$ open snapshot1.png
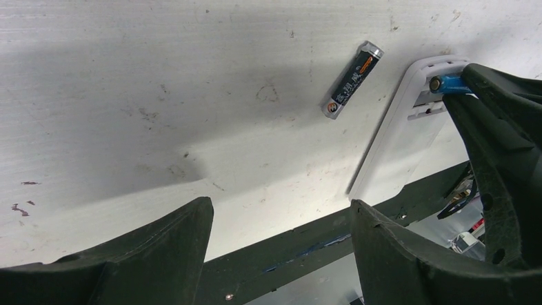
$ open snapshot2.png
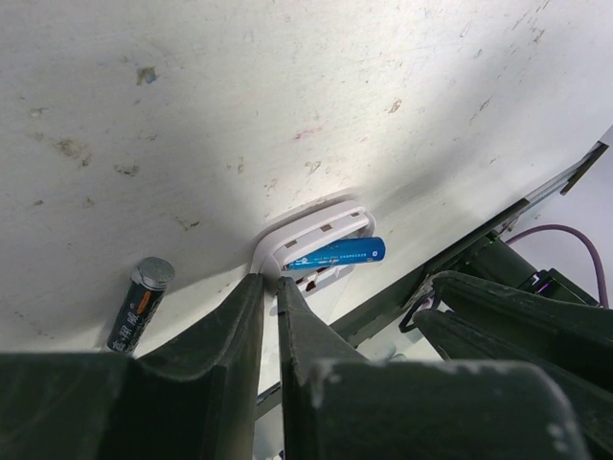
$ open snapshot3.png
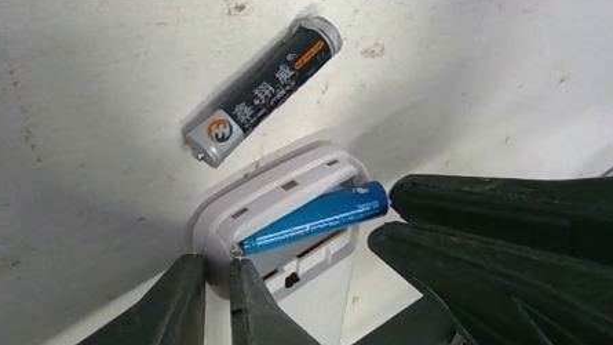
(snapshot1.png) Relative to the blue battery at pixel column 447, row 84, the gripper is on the left.
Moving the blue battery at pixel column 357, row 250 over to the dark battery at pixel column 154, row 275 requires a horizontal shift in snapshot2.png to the left.
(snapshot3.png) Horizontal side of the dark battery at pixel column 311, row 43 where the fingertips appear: left
